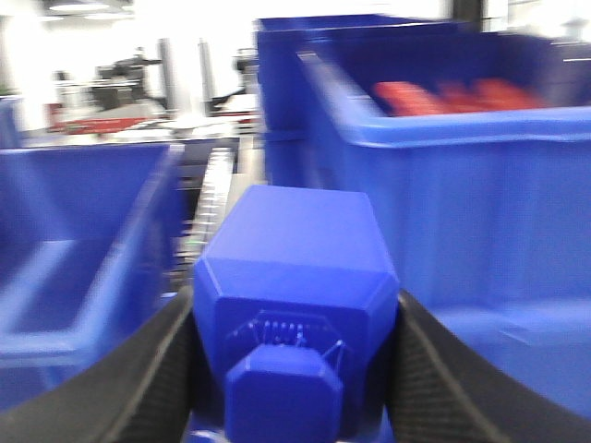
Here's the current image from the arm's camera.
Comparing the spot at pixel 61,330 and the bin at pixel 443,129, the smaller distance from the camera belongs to the bin at pixel 443,129.
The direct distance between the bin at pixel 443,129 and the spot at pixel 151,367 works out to 25 centimeters.
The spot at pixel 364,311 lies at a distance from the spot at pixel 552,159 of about 28 centimeters.
